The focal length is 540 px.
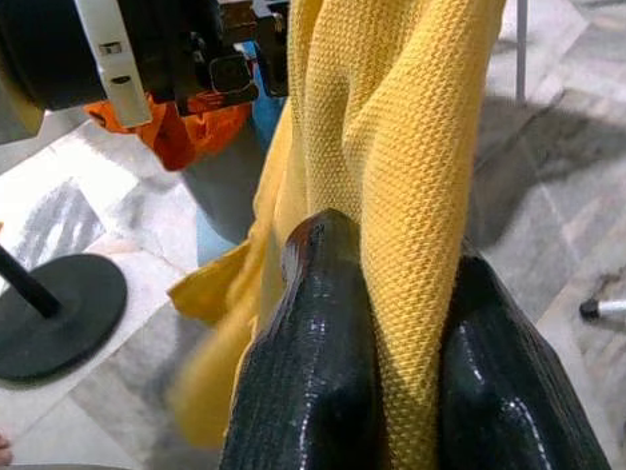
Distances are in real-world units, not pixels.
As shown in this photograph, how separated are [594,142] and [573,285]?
389mm

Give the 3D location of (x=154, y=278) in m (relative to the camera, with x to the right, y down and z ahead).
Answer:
(-0.325, 0.088, 1.135)

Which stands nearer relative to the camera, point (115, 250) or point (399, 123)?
point (399, 123)

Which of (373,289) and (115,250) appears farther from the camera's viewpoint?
(115,250)

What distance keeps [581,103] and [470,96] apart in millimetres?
1344

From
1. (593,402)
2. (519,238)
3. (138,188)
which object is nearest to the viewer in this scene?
(593,402)

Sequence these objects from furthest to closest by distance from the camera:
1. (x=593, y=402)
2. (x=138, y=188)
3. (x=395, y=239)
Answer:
(x=138, y=188) > (x=593, y=402) > (x=395, y=239)

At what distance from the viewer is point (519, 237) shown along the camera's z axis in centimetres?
101.7

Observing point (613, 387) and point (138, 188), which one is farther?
point (138, 188)

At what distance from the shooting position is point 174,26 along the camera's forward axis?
153 millimetres

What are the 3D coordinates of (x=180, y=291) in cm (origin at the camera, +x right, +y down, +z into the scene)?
(-5.0, 2.1, 20.9)

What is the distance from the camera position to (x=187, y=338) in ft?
3.36

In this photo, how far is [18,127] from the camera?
0.16 meters

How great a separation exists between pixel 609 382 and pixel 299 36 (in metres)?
0.91

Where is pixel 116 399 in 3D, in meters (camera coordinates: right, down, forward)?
(-0.341, 0.286, 0.972)

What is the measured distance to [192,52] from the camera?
6.25 inches

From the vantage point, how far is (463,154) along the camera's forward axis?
65 mm

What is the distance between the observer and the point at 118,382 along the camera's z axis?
0.99m

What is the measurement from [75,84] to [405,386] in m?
0.14

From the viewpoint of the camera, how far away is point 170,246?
1.19 metres

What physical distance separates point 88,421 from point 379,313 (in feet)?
3.36

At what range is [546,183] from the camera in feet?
3.58

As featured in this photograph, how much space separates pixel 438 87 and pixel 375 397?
37 mm
